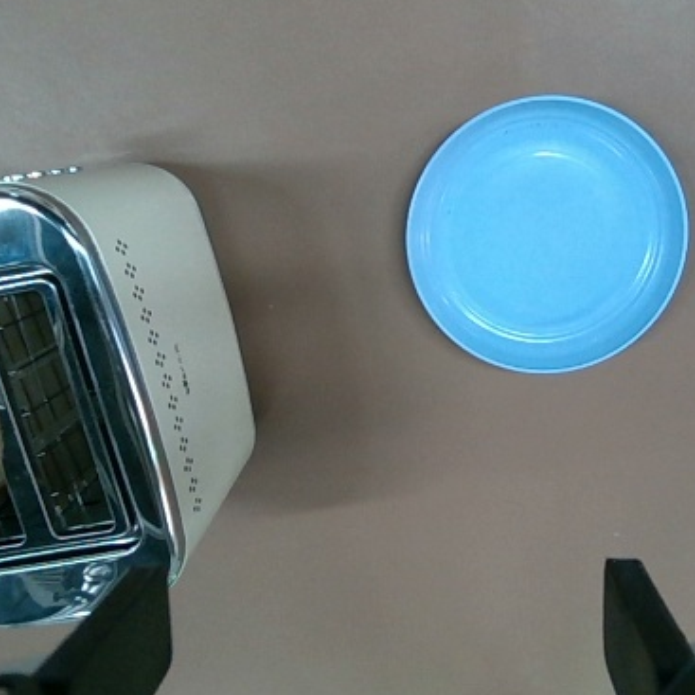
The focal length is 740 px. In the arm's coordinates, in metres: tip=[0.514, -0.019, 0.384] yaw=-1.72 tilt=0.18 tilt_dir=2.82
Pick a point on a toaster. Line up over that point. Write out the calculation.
Toaster: pixel (167, 309)
Going straight down, the gripper lands at: (438, 246)
Error right in the picture ~ -0.160 m
Error up in the picture ~ -0.014 m
Picture right, in the arm's axes = (cos(yaw), sin(yaw)) = (cos(-1.72), sin(-1.72)) = (-0.149, -0.989)
Picture up, in the arm's axes = (-sin(yaw), cos(yaw)) = (0.989, -0.149)
Move = error right * picture right + error up * picture up = -0.160 * (-0.149, -0.989) + (-0.014) * (0.989, -0.149) = (0.010, 0.160) m
New position = tip + move = (0.514, -0.019) + (0.010, 0.160) = (0.524, 0.141) m
Distance to move = sqrt(0.010**2 + 0.160**2) = 0.160 m
Lined up to begin with (within 0.02 m)? 0.160 >= 0.02, so no
